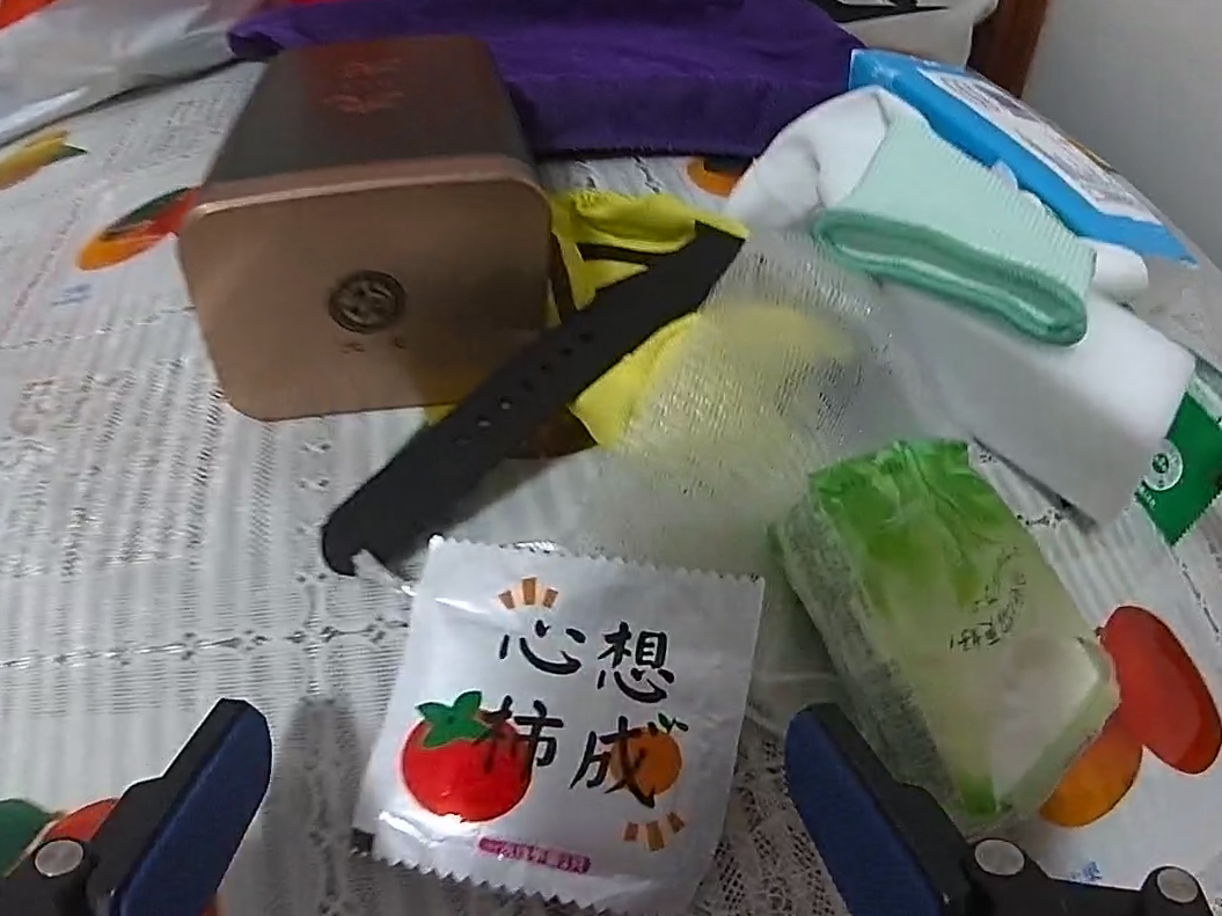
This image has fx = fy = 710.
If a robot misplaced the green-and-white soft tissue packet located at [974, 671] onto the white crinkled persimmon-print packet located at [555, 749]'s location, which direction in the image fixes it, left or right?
right
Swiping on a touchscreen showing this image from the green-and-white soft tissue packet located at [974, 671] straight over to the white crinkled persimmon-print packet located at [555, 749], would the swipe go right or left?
left
